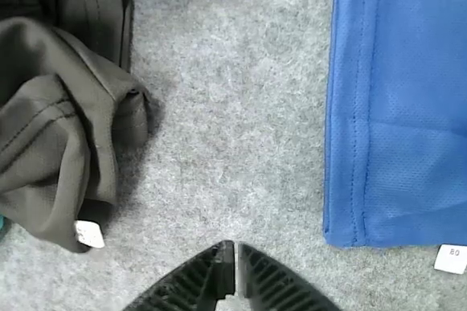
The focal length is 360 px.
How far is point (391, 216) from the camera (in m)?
0.18
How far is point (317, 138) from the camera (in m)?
0.18
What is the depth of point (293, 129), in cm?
18.3
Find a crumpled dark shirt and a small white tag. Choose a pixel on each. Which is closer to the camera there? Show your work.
Crumpled dark shirt: at (57, 137), depth ≈ 16.7 cm
Small white tag: at (453, 259), depth ≈ 18.7 cm
Compare the depths: 16.7 < 18.7
Closer: crumpled dark shirt
